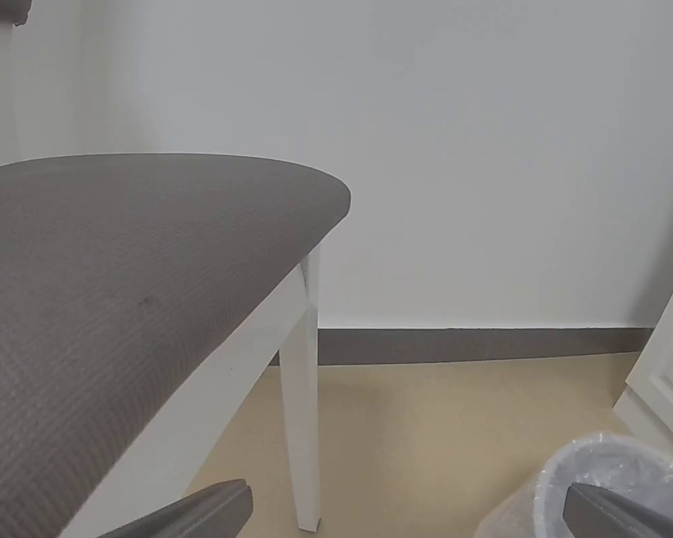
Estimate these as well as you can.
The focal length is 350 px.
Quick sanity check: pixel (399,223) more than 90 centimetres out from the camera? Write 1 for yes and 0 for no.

0

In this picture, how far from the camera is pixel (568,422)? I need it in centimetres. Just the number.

57.2

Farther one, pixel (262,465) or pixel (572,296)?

pixel (572,296)

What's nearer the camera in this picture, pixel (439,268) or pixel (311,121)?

pixel (311,121)

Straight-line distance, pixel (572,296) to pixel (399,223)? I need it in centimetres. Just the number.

45.7

